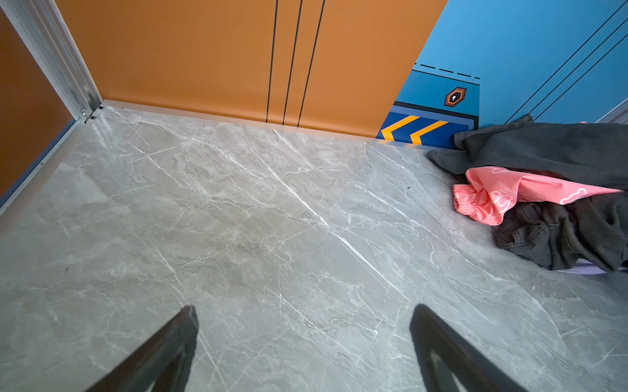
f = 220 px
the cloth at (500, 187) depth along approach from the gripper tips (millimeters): 272
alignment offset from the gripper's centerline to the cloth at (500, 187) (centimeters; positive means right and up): (33.3, -7.1)
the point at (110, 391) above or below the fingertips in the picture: below
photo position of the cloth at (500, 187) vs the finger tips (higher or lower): higher
